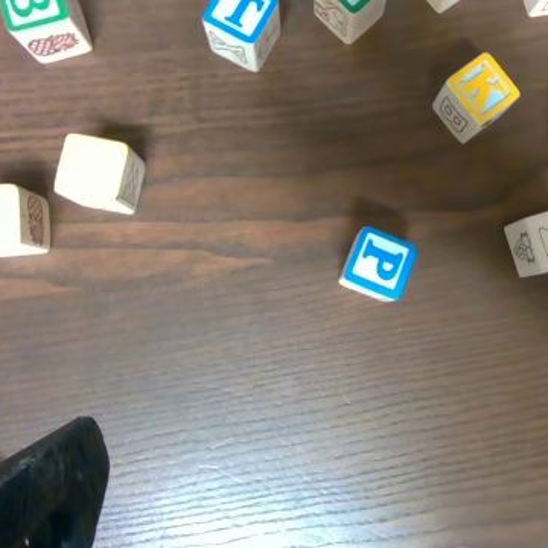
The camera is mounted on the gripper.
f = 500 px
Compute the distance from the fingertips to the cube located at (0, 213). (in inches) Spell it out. nine inches
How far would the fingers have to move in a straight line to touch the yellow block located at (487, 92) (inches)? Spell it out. nine inches
